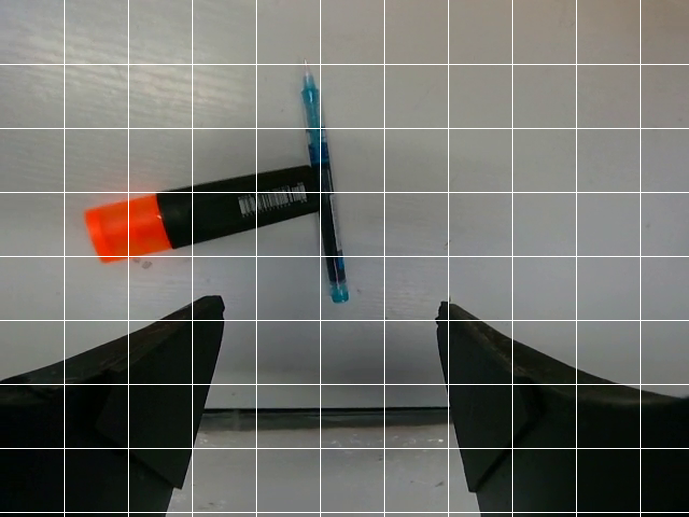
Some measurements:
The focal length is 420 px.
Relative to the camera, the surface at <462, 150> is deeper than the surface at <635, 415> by 7.3 in.
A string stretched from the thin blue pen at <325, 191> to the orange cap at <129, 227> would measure 3.6 in.
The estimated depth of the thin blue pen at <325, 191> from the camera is 8.4 in.
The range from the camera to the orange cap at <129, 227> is 7.4 in.
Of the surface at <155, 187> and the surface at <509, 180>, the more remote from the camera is the surface at <509, 180>.
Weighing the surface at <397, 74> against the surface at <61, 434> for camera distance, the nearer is the surface at <61, 434>.
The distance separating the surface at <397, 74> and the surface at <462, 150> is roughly 2.1 in.
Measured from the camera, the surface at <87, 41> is 7.0 in away.
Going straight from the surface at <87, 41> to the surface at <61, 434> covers 7.0 in.
